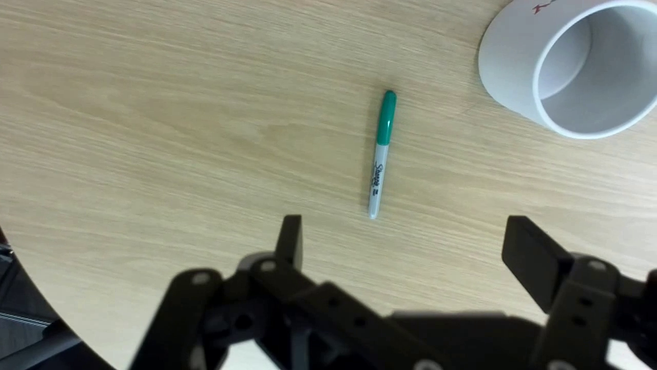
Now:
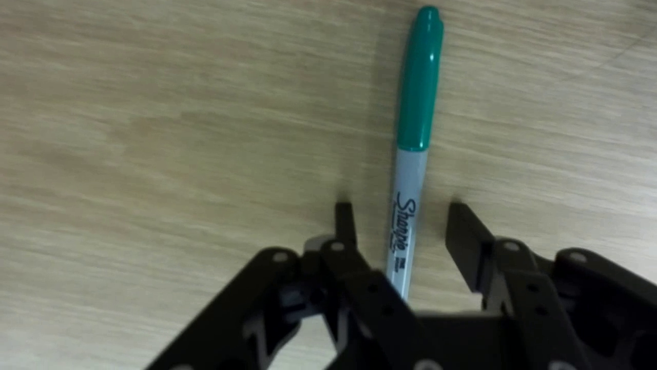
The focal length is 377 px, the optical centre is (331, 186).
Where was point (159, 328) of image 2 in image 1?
[265, 217]
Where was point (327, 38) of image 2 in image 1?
[350, 98]
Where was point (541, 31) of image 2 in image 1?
[436, 99]
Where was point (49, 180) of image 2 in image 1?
[231, 147]
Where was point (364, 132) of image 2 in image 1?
[363, 135]
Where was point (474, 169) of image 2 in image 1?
[409, 153]
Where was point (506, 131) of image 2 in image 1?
[423, 138]
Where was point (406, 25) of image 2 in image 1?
[382, 95]
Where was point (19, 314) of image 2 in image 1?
[204, 207]
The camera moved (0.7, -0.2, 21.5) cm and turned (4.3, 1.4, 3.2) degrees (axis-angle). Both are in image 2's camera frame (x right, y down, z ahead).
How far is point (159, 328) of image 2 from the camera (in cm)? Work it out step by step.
In image 1: (265, 217)
Lens distortion: small
With the camera's turn undone = (265, 217) rotated by (-4.3, -1.4, -3.2) degrees = (257, 250)
Disparity in x = 257 - 159 = 98 px
Pixels from centre = 257 - 331 = -74 px
Depth = (focal length * move right - pixels from centre * move ahead) / disparity = (377 * 0.7 - (-74) * 21.5) / 98 = (263.9 - (-1591)) / 98 = 1854.9 / 98 = 18.9 cm
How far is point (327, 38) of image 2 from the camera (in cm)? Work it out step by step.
In image 1: (350, 98)
Lens distortion: small
With the camera's turn undone = (350, 98) rotated by (-4.3, -1.4, -3.2) degrees = (336, 127)
Disparity in y = 127 - 38 = 89 px
Pixels from centre = 127 - 186 = -59 px
Depth = (focal length * move down - pixels from centre * move ahead) / disparity = (377 * (-0.2) - (-59) * 21.5) / 89 = (-75.4 - (-1268.5)) / 89 = 1193.1 / 89 = 13.4 cm
